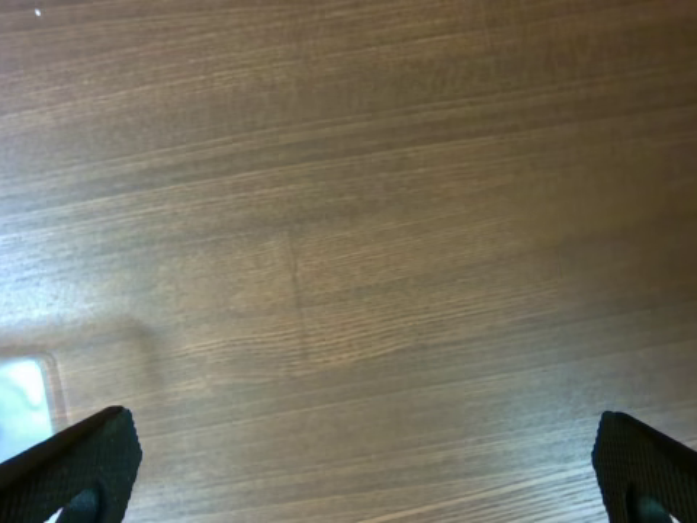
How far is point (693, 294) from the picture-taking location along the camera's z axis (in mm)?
342

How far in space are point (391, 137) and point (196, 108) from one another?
136 mm

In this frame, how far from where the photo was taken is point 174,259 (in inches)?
13.15

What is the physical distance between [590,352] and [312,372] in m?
0.206

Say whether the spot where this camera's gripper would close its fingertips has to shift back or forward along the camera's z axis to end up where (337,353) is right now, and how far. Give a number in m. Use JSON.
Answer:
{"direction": "forward", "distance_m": 0.245}

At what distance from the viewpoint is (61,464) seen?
73 mm

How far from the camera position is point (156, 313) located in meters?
0.336

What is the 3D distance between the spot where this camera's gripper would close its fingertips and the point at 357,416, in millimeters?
260

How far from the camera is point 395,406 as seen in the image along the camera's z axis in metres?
0.343

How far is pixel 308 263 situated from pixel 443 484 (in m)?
0.192

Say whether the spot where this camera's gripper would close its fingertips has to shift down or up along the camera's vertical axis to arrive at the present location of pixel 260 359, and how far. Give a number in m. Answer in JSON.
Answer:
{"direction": "down", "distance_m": 0.035}

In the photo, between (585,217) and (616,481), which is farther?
(585,217)

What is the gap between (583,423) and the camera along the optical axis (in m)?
0.346

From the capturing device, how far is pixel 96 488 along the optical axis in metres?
0.083

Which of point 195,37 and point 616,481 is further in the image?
point 195,37

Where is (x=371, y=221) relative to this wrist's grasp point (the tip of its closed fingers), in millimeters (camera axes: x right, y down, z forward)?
(13, -63, 240)

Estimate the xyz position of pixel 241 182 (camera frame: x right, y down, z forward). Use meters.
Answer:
(-0.074, -0.055, 0.332)

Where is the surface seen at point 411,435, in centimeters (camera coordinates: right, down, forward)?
(4.7, 12.8, 34.5)

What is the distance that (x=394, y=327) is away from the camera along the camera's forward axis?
1.113 feet

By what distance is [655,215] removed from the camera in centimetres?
33.8

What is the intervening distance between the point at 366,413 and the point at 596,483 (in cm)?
18.5

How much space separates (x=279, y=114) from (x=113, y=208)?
0.433ft

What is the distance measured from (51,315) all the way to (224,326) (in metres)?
0.120

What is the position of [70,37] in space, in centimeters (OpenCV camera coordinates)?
(-18.8, -15.2, 32.4)
